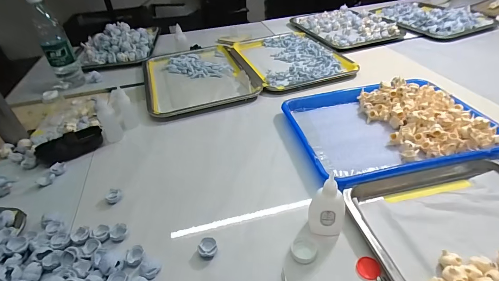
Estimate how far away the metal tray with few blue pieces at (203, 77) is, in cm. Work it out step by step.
Opposite edges: (146, 106), (262, 81)
True size: about 31.5 cm
Size in the image = sqrt((262 - 146)^2 + (106 - 81)^2) = 119 px
Focal length: about 280 px
Depth = focal length * true size / size in the image = 280 * 31.5 / 119 = 74.1 cm
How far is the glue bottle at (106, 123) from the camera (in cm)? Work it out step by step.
Opposite edges: (98, 97), (112, 143)
True size: about 9.4 cm
Size in the image = sqrt((112 - 98)^2 + (143 - 97)^2) = 48 px
Depth = focal length * true size / size in the image = 280 * 9.4 / 48 = 54.8 cm
